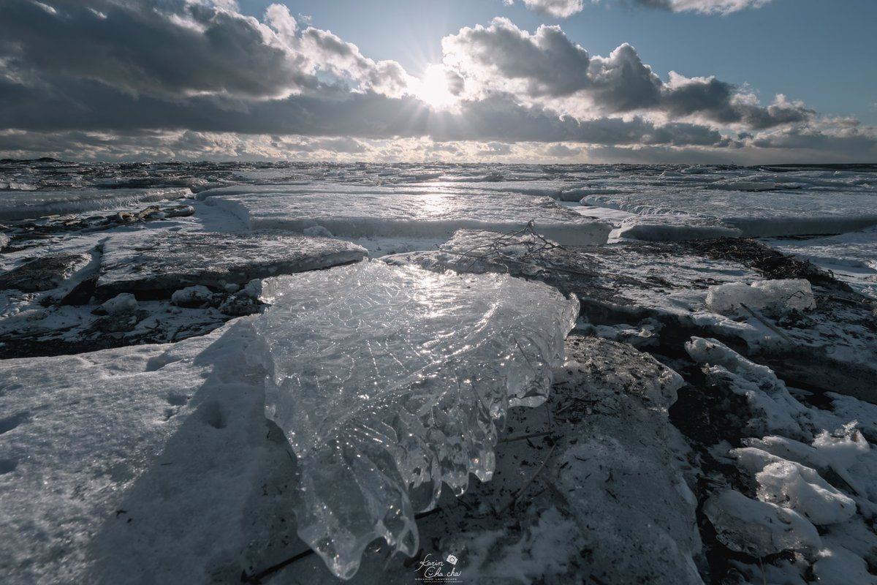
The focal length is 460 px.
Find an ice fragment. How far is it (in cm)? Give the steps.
Pixel: (398, 390)
Opposite edges: (298, 504), (522, 280)
Size in the image = √((522 − 298)² + (504 − 280)²) = 317 px
Real size ≈ 45.0 cm
Distance from the camera = focal length × real size ÷ size in the image = 460 × 45.0 ÷ 317 = 65.3 cm
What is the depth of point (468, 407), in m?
0.633
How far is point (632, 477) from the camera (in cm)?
63.2
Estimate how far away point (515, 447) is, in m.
0.671
